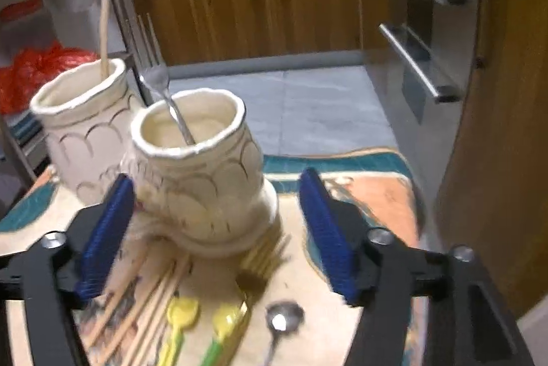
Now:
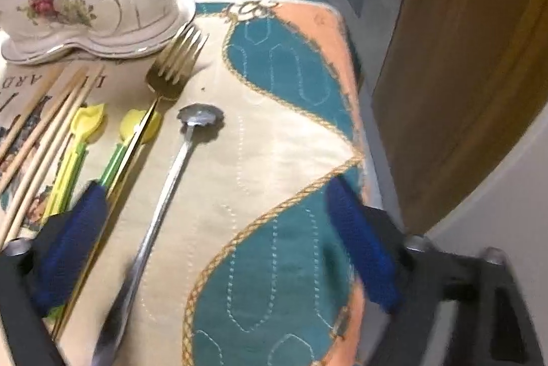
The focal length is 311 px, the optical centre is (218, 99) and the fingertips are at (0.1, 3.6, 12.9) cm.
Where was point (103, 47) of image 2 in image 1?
[193, 244]
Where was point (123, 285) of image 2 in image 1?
out of view
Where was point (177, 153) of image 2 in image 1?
[264, 348]
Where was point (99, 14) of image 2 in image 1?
[190, 225]
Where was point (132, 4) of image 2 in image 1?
[223, 220]
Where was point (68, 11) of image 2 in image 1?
[158, 214]
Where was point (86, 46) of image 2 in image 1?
[176, 239]
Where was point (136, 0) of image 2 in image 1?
[227, 216]
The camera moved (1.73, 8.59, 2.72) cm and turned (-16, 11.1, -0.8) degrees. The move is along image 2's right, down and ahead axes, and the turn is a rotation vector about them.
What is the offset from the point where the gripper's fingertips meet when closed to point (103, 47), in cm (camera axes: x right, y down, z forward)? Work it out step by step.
In image 1: (193, 244)
Lens distortion: too large to triangulate
Depth by eye: about 21.4 cm
Right of the camera: about -8.4 cm
Down from the camera: about -3.8 cm
From the fingertips = (right, down, depth) - fingertips = (-8.4, -3.8, 21.4) - (0.1, 3.6, 12.9) = (-8.5, -7.4, 8.5) cm
Between the fingers? no
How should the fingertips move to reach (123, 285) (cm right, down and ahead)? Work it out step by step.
In image 1: out of view, so can't triangulate
Depth by eye: about 12.1 cm
Right of the camera: about -4.4 cm
Down from the camera: about 8.6 cm
From the fingertips = (right, down, depth) - fingertips = (-4.4, 8.6, 12.1) - (0.1, 3.6, 12.9) = (-4.5, 5.0, -0.8) cm
Between the fingers? no
